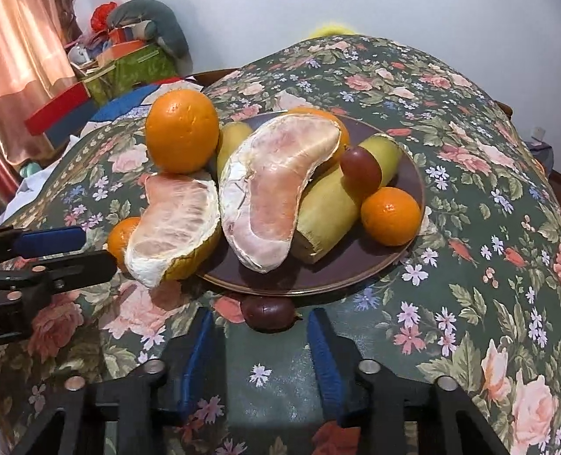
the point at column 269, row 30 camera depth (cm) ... 119
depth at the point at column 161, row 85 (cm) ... 90
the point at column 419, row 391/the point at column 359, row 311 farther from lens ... point at column 359, row 311
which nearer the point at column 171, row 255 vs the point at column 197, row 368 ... point at column 197, row 368
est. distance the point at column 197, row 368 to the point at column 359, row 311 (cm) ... 9
